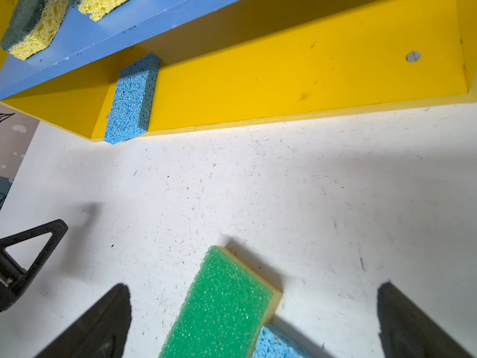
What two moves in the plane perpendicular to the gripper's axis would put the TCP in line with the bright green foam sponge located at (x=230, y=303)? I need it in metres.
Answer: left by 0.016 m, down by 0.103 m
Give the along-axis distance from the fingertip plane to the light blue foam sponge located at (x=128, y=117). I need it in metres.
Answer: 0.277 m
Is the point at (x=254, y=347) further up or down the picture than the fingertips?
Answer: down
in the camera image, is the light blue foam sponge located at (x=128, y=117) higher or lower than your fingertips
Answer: higher
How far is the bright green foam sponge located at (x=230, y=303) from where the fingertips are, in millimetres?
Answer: 122 mm
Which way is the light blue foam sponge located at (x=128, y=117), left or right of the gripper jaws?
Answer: left
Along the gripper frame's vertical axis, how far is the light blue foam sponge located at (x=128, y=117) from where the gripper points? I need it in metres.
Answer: down by 0.041 m
